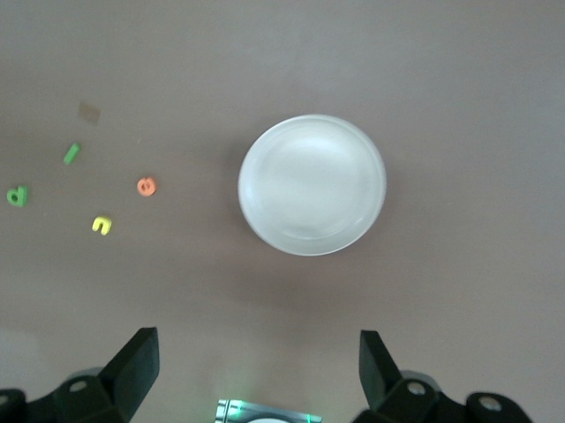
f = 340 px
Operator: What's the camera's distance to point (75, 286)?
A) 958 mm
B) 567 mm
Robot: B
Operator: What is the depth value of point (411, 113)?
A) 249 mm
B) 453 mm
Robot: B
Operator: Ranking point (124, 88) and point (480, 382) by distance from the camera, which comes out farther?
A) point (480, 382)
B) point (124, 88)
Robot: A
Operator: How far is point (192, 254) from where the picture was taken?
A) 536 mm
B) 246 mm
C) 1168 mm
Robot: A
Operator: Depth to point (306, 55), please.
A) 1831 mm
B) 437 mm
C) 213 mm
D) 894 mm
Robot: B
